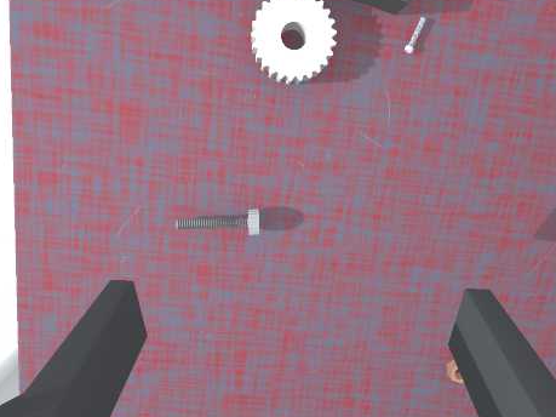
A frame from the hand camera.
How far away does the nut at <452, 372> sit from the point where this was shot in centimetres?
Roughly 24.1 centimeters.
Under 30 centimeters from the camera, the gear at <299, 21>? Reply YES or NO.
YES.
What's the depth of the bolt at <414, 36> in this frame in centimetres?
Looks like 20.1 centimeters.
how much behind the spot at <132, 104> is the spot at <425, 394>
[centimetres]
Just about 4.8 centimeters.
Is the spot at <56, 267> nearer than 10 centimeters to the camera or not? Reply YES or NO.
NO.
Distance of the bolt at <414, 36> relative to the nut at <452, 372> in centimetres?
Straight line: 20.7 centimeters.
